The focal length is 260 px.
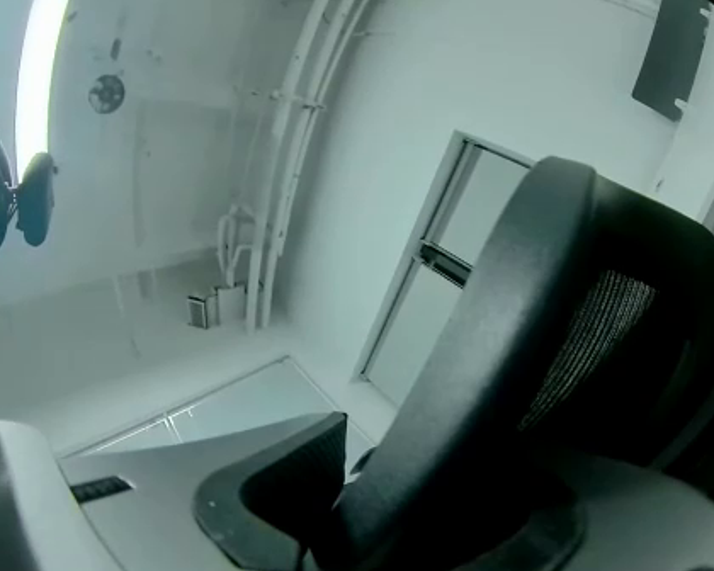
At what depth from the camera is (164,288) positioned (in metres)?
2.493

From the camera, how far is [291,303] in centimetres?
262.8

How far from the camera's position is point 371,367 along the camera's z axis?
2.240 m

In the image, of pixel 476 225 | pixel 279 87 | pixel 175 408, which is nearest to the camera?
pixel 476 225

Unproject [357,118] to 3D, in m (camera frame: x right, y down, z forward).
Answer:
(-0.020, -1.162, 1.628)

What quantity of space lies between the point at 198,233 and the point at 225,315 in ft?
2.708

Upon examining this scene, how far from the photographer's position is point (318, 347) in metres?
2.477

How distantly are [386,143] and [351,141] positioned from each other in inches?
12.60

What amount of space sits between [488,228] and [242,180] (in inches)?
82.59

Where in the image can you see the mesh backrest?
(572, 311)

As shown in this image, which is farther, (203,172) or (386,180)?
(203,172)

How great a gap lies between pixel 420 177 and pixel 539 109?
0.732m

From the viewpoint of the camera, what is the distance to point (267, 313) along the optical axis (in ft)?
8.197

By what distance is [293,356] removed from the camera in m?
2.375

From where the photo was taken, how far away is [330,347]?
2.344m

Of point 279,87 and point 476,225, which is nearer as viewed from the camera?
point 476,225

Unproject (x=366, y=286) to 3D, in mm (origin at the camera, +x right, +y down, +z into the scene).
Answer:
(67, 6, 1885)

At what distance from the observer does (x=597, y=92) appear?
701 mm
